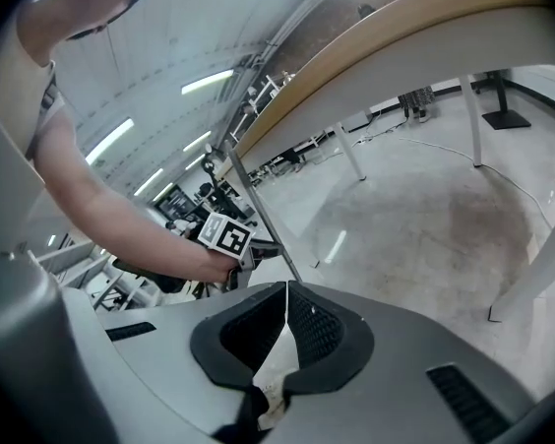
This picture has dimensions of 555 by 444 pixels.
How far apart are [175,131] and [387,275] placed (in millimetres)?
4664

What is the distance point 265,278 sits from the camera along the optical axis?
107.0 centimetres

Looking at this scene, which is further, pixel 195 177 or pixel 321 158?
pixel 195 177

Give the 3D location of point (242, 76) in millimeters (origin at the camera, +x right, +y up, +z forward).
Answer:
(-856, 3320, 2488)

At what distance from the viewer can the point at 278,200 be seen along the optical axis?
2057mm

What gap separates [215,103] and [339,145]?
10.749 feet

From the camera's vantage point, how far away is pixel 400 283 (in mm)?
483

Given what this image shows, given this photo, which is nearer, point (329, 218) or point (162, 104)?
point (329, 218)

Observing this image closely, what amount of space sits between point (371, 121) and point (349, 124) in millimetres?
414

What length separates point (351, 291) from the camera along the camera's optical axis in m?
0.614

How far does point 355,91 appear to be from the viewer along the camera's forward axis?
0.105 meters

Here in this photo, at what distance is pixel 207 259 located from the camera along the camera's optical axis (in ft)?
0.808

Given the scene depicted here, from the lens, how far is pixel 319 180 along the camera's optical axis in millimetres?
1687

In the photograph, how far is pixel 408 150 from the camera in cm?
95.3

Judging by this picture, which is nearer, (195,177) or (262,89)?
(262,89)

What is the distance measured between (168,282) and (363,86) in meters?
1.609

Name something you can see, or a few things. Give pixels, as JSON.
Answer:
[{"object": "handle", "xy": [266, 217]}]

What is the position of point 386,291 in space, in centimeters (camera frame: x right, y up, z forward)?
(44.4, -29.9, 50.5)
